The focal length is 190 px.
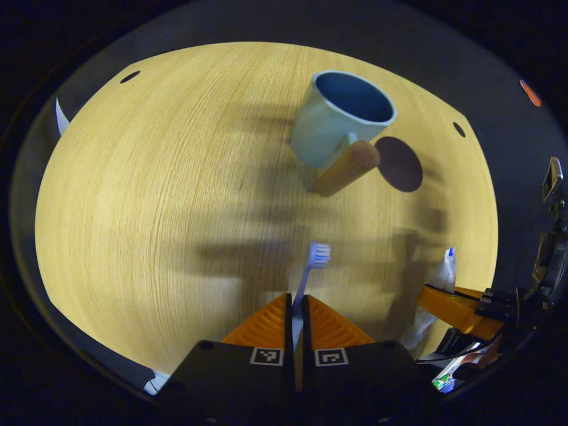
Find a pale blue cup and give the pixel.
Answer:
(335, 118)

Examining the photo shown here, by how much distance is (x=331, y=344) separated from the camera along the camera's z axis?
67 mm

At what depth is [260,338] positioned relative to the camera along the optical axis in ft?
0.252

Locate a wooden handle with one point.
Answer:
(345, 168)

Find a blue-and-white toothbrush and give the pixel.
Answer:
[313,261]

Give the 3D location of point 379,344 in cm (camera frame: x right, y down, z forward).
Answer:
(4.4, 7.1, 6.0)

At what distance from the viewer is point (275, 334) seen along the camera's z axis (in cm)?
8.0

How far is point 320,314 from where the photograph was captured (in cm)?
10.1

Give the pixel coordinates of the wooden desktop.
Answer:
(155,207)

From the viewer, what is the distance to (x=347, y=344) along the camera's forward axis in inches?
2.62

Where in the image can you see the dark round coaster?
(399, 171)

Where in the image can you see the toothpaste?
(442, 274)

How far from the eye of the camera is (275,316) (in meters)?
0.104

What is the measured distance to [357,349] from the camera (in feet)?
0.196

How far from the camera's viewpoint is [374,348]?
58 mm

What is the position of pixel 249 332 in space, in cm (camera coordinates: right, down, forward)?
(-2.0, 7.4, 8.3)
